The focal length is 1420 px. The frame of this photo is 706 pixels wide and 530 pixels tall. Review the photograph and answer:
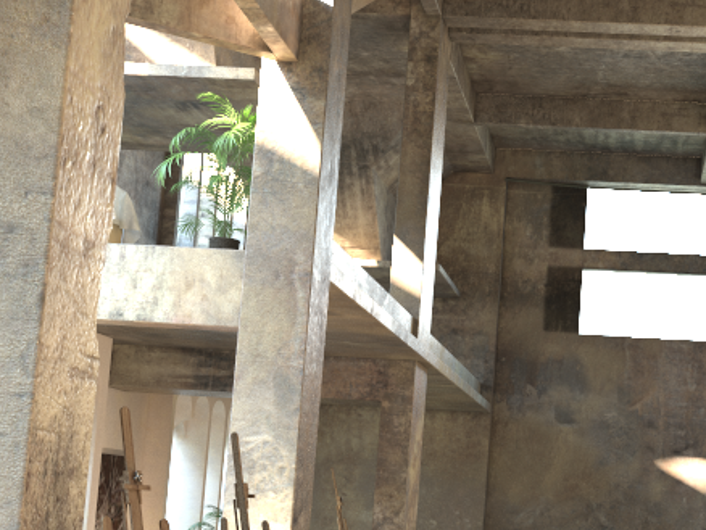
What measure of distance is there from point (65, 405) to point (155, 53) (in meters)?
10.5

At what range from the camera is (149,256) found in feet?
43.8

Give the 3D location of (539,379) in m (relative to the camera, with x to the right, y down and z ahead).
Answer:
(3.80, 2.34, 28.78)

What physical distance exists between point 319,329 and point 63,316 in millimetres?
7209

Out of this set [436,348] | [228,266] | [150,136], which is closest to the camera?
[228,266]

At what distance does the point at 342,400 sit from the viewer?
20.1 m

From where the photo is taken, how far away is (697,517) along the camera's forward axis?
27.7 metres

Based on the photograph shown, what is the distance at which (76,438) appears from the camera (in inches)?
237

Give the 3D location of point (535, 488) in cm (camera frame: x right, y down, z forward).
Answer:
(370, 455, 2838)

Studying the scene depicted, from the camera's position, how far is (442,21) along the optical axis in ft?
67.8

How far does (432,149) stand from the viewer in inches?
800

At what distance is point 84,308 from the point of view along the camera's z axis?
6074 mm

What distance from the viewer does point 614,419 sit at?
28.3 metres

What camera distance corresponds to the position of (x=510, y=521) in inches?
1117

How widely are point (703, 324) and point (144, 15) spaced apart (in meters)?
46.0

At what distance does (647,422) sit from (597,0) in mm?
10901

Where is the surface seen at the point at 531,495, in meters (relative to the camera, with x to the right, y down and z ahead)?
(3.60, 4.68, 28.38)

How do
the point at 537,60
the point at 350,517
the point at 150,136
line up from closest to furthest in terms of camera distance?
the point at 150,136 < the point at 537,60 < the point at 350,517

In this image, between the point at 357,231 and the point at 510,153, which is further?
the point at 510,153

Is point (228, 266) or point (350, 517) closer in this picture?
point (228, 266)

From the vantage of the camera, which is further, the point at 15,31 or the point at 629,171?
the point at 629,171

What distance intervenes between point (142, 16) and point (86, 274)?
21.8 feet

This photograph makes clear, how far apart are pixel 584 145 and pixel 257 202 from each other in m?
16.8
